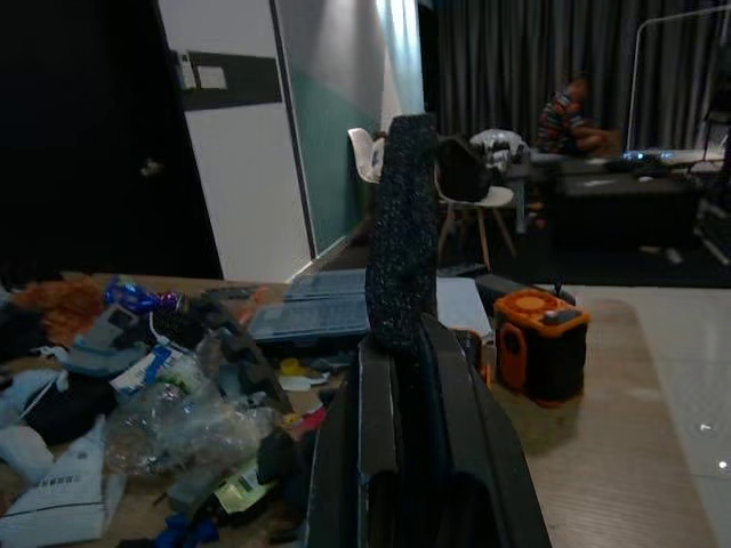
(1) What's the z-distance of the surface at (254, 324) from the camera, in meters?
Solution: 0.566 m
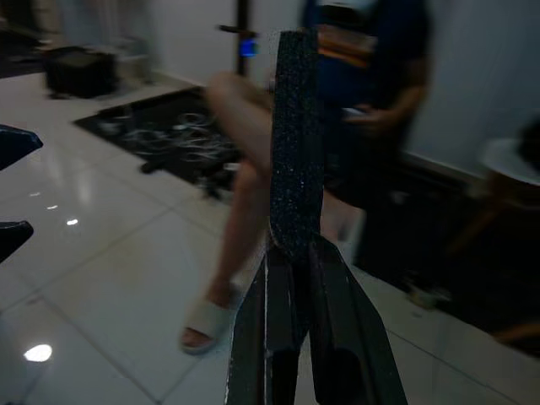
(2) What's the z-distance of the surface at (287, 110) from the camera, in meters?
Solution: 0.133 m
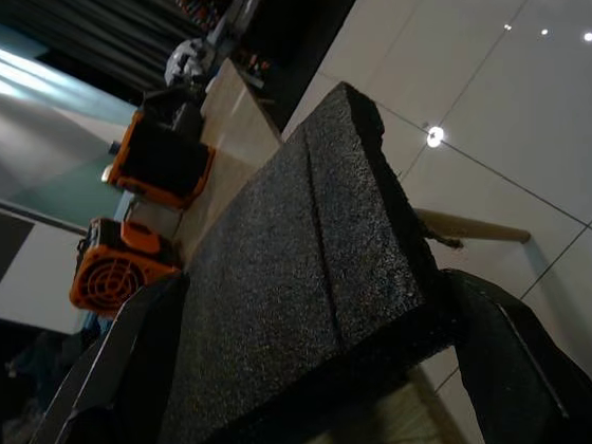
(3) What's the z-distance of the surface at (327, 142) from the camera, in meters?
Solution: 0.159 m
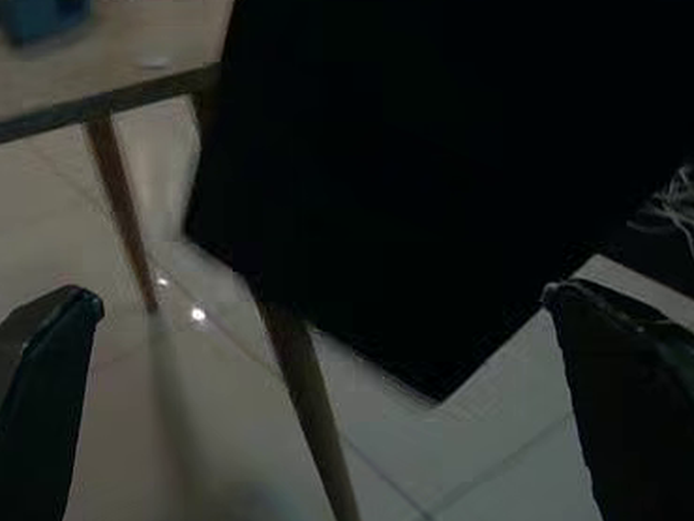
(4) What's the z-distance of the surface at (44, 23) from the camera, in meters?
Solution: 0.626 m
